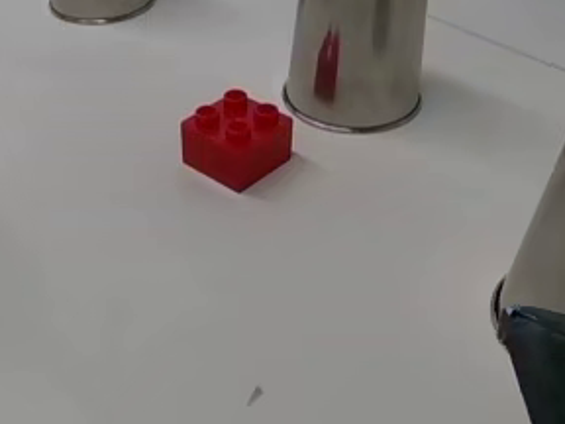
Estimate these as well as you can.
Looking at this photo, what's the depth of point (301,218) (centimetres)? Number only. 28.0
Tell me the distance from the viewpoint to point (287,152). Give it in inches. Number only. 11.9
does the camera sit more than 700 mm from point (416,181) No.
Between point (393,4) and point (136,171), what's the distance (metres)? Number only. 0.114
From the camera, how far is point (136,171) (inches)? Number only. 11.7
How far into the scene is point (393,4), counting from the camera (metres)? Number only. 0.300
